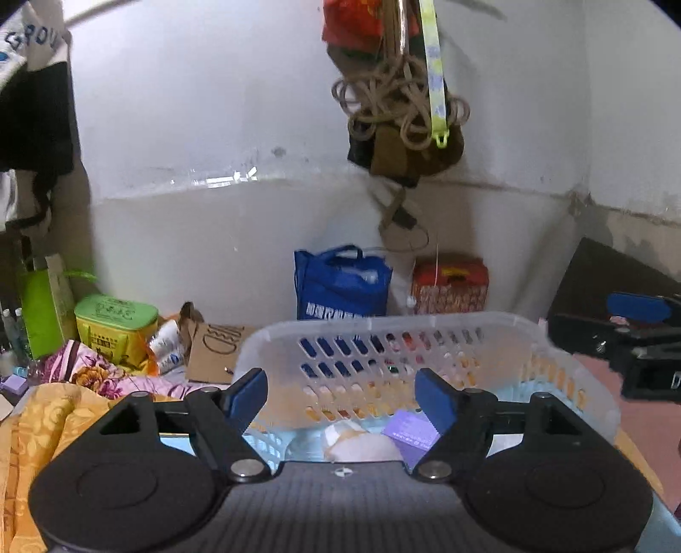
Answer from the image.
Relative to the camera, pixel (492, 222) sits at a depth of 93.8 cm.
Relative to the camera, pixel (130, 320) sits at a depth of 76.7 cm.
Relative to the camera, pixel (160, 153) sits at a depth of 70.9 cm.
